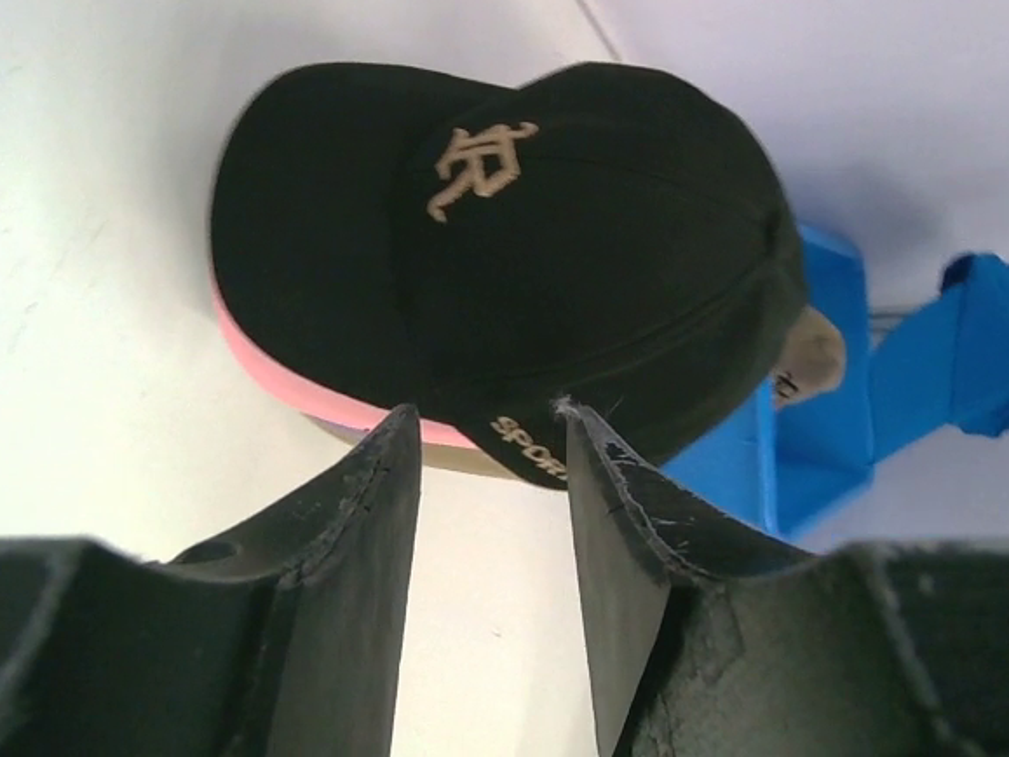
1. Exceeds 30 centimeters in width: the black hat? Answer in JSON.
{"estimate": false}
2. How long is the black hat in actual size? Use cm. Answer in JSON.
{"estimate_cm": 23.8}
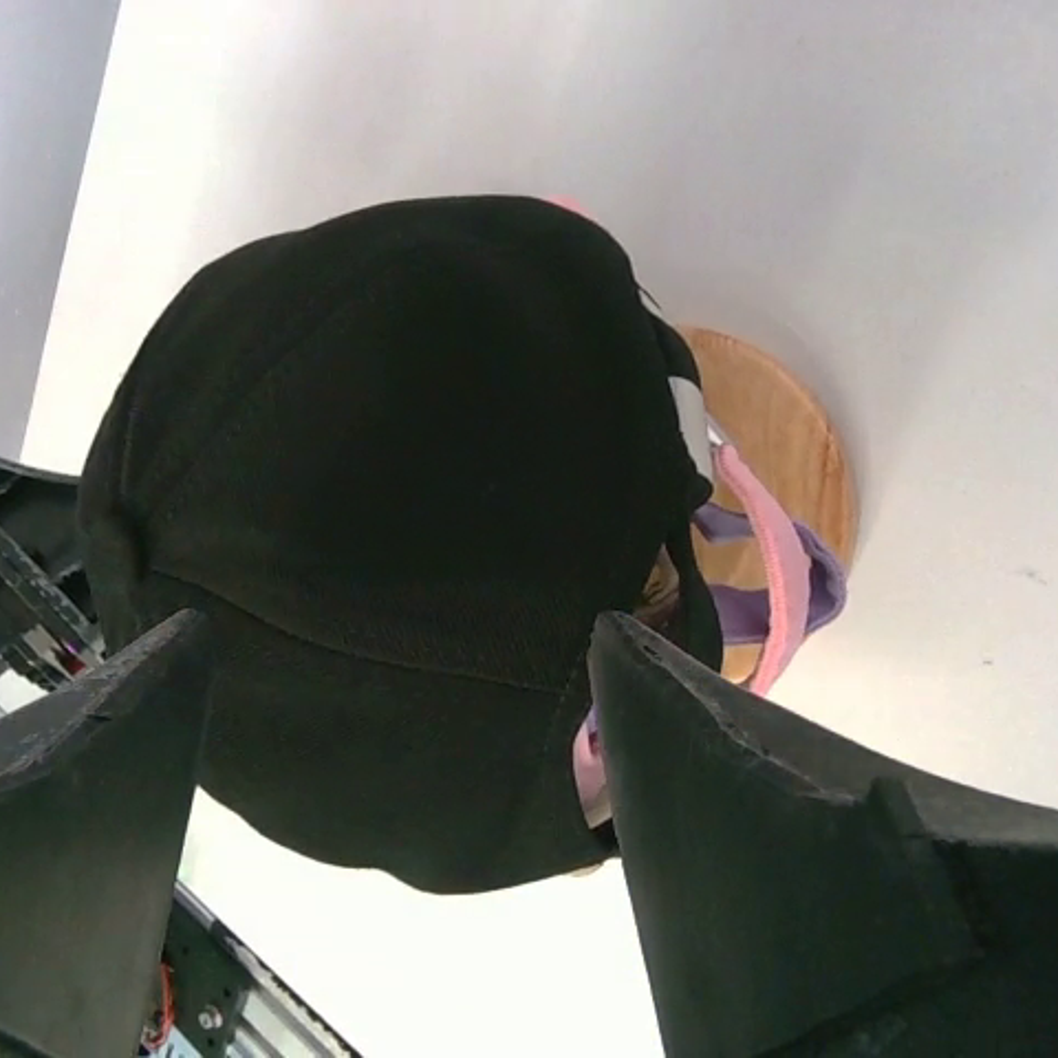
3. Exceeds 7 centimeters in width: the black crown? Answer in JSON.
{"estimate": true}
